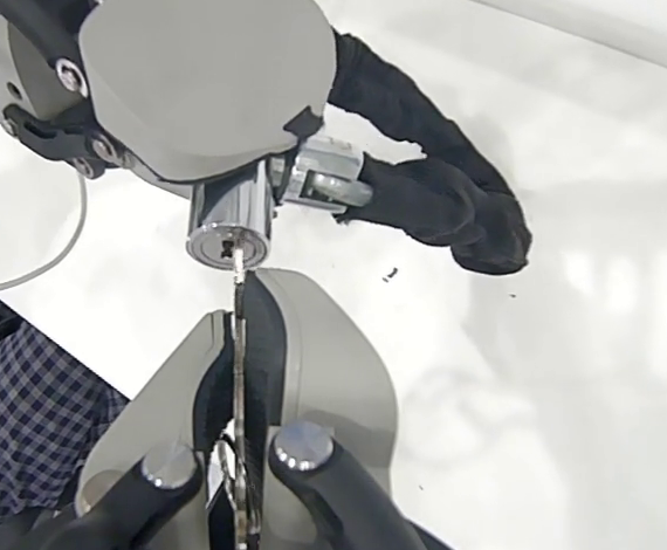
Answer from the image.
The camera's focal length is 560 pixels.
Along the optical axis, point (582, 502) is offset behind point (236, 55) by 238 millimetres.
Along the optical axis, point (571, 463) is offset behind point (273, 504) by 279 millimetres.
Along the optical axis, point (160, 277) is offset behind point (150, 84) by 371 millimetres.
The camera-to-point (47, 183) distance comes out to 536 millimetres.
